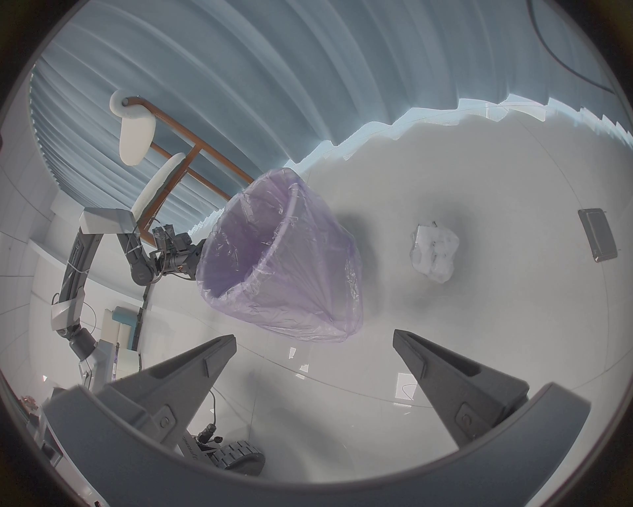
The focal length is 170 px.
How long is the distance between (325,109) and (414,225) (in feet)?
1.586

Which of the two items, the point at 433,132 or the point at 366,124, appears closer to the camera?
the point at 433,132

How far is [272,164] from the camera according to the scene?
75.3 centimetres

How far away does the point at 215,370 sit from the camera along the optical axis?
0.066 m

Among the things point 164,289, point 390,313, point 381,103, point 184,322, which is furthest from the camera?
point 164,289

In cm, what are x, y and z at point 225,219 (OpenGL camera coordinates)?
(-18.0, 6.5, -31.0)

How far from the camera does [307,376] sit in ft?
1.064

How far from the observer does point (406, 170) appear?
0.406 meters

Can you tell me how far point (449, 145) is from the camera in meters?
0.351

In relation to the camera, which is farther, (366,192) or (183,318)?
(183,318)

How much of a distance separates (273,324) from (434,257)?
26.3 cm

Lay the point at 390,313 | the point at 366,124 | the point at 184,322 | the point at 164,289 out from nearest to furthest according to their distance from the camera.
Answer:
1. the point at 390,313
2. the point at 366,124
3. the point at 184,322
4. the point at 164,289

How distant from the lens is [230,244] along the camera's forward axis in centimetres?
30.4

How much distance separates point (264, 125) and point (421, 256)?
680 millimetres

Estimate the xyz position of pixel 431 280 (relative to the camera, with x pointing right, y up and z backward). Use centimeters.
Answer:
(21.1, -5.1, -27.3)

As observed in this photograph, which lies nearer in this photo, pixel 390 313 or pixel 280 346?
pixel 390 313

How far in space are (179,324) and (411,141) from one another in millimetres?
1497

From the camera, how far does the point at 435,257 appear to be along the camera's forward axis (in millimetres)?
243

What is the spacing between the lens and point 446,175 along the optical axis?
33.0cm

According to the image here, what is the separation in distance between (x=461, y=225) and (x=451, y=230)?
0.081ft

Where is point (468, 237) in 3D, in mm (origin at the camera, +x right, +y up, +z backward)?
(293, 29, -259)

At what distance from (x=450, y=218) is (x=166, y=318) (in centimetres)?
182.1

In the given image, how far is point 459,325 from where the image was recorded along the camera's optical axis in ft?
0.707
